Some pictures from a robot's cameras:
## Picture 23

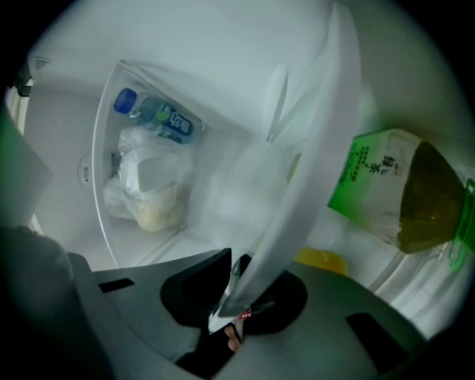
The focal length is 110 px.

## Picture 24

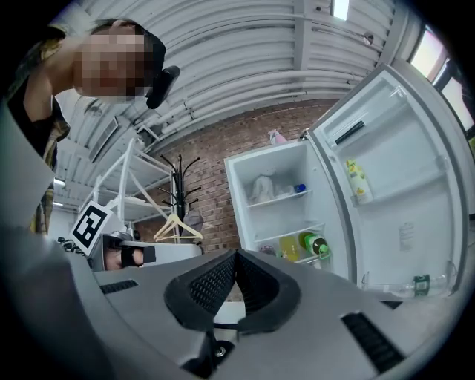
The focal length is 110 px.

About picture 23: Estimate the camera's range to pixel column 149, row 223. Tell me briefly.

It's roughly 23.5 centimeters from the lens.

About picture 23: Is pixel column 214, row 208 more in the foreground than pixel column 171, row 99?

no

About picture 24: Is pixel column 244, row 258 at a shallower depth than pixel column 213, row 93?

yes

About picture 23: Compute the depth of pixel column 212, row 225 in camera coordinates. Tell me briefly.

Approximately 38.9 centimeters.

